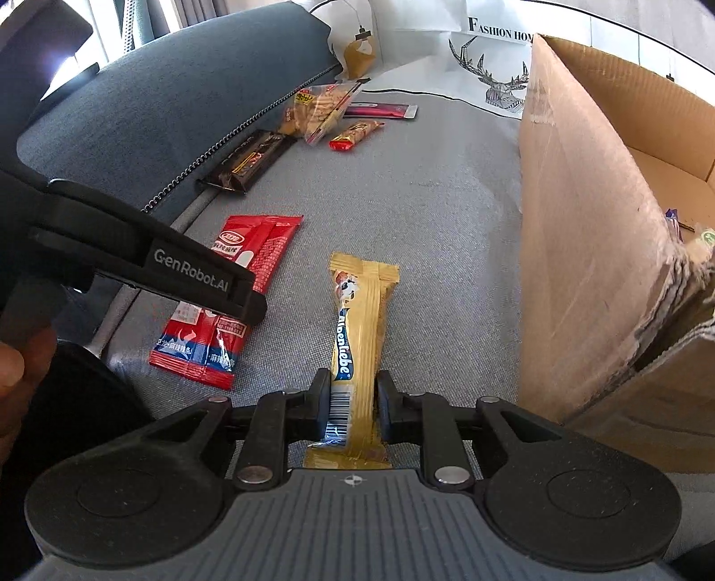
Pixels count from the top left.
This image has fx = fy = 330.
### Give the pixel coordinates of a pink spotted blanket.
No pink spotted blanket visible

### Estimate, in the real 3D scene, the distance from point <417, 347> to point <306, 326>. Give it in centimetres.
6.6 cm

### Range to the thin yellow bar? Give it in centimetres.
13.3 cm

